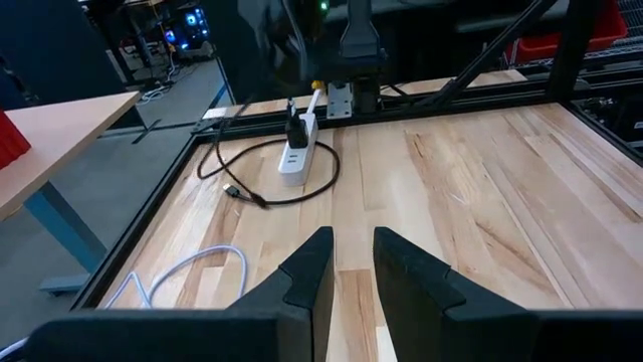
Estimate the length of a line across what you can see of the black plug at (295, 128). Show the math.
True size ≈ 8.9 cm
Endpoints: (290, 98), (299, 148)
Apparent size = √((299 - 290)² + (148 - 98)²) = 51 px
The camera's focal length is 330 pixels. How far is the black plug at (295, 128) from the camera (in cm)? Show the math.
Distance = focal length × true size / apparent size = 330 × 8.9 / 51 = 57.6 cm
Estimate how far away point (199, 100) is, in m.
3.314
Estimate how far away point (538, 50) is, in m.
1.762
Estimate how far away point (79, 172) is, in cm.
249.0
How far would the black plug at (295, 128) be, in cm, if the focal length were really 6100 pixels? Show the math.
Distance = focal length × true size / apparent size = 6100 × 8.9 / 51 = 1064.5 cm
